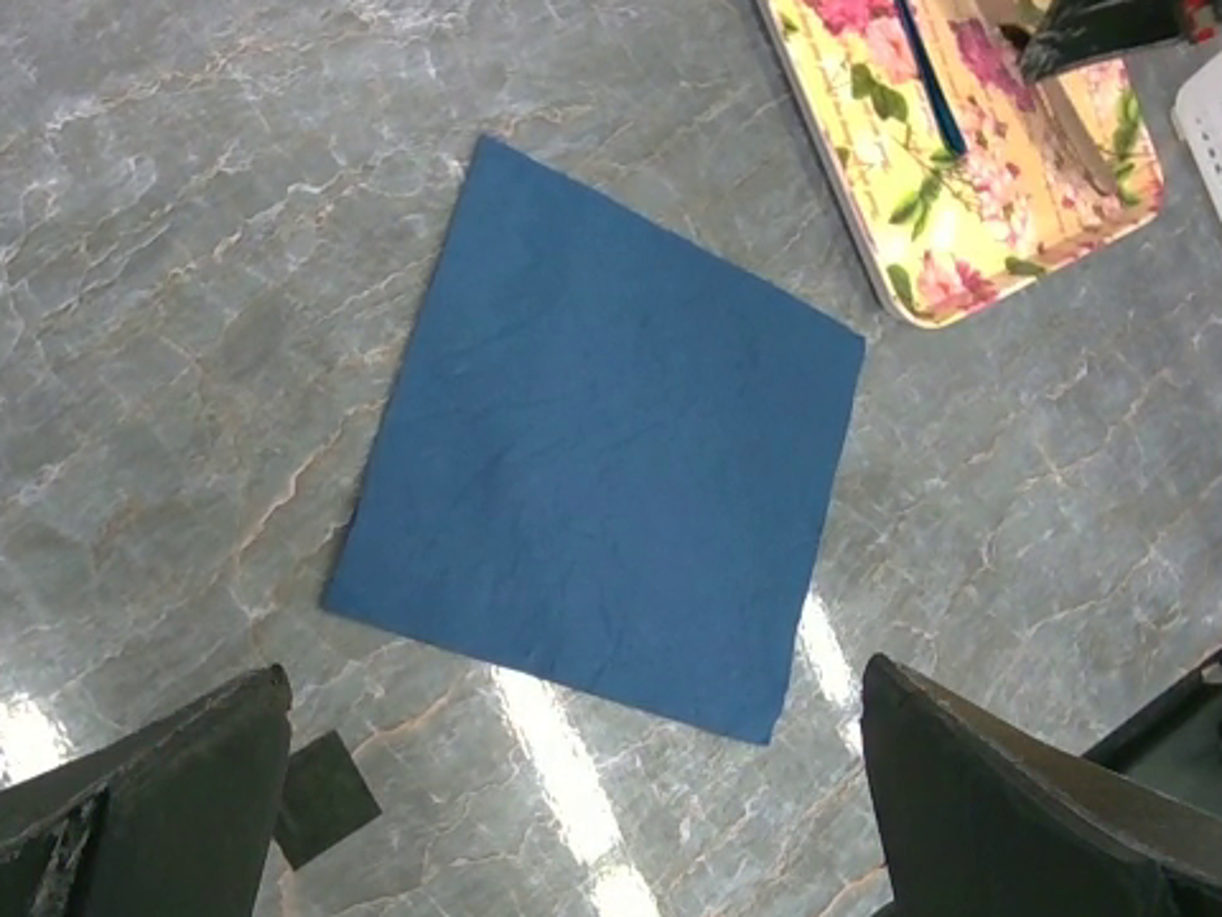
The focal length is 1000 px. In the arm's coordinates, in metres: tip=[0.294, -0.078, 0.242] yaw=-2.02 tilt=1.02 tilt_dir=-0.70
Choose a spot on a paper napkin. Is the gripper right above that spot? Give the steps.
Paper napkin: at (609, 469)
Spot straight below the gripper: (338, 665)
Offset right in the picture ≈ 0.108 m
Offset up in the picture ≈ 0.079 m
Picture right, in the arm's axes = (cos(yaw), sin(yaw)) = (cos(-2.02), sin(-2.02)) = (-0.434, -0.901)
Picture up, in the arm's axes = (-sin(yaw), cos(yaw)) = (0.901, -0.434)
Move = offset right · picture right + offset up · picture up = 0.108 · (-0.434, -0.901) + 0.079 · (0.901, -0.434) = (0.024, -0.132) m
Target = tip + move = (0.294, -0.078) + (0.024, -0.132) = (0.318, -0.210) m
Distance to move = √(0.024² + (-0.132)²) = 0.134 m
Lined up (within 0.02 m)? 0.134 ≥ 0.02, so no
